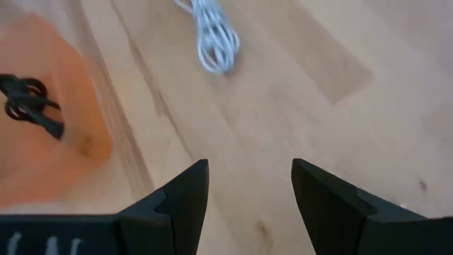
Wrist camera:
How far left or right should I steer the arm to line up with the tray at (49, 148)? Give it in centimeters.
left 21.8
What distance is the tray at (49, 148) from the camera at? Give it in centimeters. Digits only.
26.2
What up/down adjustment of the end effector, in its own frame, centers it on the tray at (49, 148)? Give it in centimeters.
down 5.8
